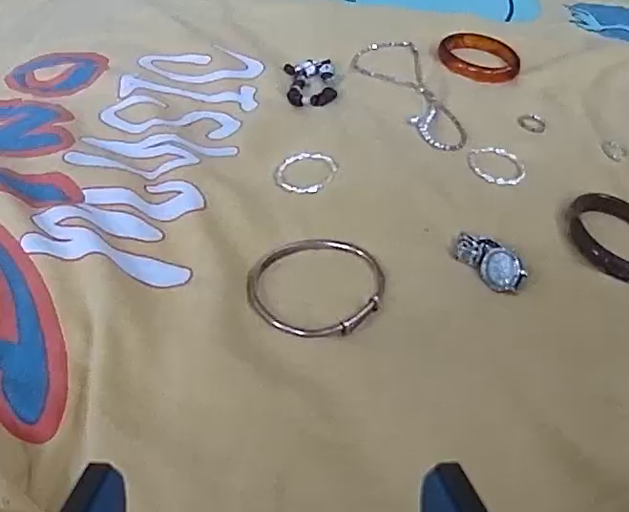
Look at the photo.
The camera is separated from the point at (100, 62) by fifty centimetres.
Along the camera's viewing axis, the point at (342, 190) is thirty-six centimetres out.
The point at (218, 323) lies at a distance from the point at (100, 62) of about thirty-four centimetres.
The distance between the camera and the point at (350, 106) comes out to forty-four centimetres.
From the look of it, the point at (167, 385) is twenty-five centimetres from the camera.
